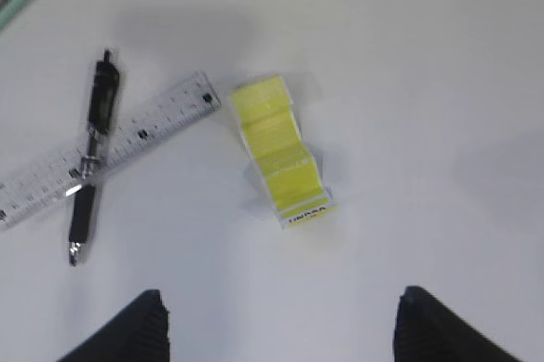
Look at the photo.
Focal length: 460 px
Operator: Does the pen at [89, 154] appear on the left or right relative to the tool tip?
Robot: Left
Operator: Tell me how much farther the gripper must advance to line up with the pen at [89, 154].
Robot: 19.2 cm
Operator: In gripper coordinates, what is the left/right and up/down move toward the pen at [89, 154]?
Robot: 12.0 cm to the left; 2.0 cm down
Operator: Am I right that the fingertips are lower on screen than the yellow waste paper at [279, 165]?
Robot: Yes
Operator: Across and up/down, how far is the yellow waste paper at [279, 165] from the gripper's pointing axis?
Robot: 0.4 cm to the right; 2.7 cm down
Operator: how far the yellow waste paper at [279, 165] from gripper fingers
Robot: 19.0 cm
